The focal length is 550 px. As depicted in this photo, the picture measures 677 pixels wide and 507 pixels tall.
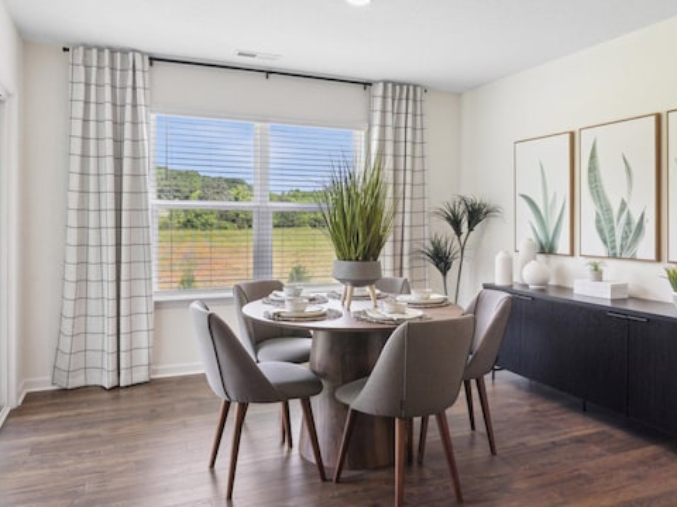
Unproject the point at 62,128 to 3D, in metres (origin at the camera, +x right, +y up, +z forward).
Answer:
(-2.03, 0.92, 4.18)

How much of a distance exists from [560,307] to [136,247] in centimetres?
309

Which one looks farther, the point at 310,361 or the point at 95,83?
the point at 95,83

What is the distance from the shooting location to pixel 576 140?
4051 millimetres

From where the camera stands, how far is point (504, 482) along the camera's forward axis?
2643 mm

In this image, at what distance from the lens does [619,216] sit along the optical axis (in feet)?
12.1

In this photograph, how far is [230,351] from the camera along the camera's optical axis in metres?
2.47

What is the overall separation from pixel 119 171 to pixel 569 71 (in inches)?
137

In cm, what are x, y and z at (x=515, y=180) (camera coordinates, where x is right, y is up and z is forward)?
(152, 62, 468)

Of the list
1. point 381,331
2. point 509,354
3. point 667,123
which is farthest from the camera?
point 509,354

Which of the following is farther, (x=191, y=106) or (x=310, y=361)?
(x=191, y=106)

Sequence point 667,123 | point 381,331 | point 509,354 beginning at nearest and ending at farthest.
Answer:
point 381,331, point 667,123, point 509,354

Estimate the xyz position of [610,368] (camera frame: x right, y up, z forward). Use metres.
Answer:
(1.63, -0.69, 3.26)

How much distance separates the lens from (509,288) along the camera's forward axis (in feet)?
13.6

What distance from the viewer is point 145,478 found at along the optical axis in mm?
2735

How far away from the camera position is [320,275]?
5.04 meters

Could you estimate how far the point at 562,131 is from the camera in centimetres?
418

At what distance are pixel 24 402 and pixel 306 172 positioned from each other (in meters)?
2.76

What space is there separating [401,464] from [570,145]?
2.84 m

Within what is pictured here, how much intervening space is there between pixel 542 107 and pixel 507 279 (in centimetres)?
142

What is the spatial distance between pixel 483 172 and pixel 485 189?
0.55ft

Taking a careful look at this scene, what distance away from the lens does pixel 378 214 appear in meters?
2.76

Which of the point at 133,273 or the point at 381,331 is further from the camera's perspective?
the point at 133,273
